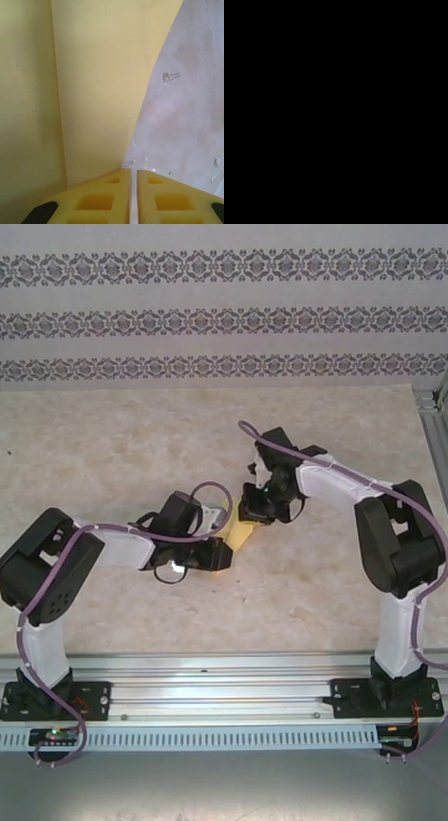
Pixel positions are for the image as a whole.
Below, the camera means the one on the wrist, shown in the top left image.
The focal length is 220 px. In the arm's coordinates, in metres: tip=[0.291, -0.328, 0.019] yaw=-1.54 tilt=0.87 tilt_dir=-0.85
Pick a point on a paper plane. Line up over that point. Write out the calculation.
Paper plane: at (97, 64)
Going straight down, the gripper lands at: (125, 176)
Gap right in the picture ≈ -0.016 m
Gap up in the picture ≈ 0.049 m
Picture right, in the arm's axes = (cos(yaw), sin(yaw)) = (cos(-1.54), sin(-1.54)) = (0.031, -1.000)
Picture up, in the arm's axes = (-sin(yaw), cos(yaw)) = (1.000, 0.031)
Move = gap right × picture right + gap up × picture up = -0.016 × (0.031, -1.000) + 0.049 × (1.000, 0.031) = (0.049, 0.018) m
Goal = tip + move = (0.291, -0.328) + (0.049, 0.018) = (0.340, -0.310) m
Distance to move = √(0.049² + 0.018²) = 0.052 m
Lined up to begin with (within 0.02 m)? 0.052 ≥ 0.02, so no
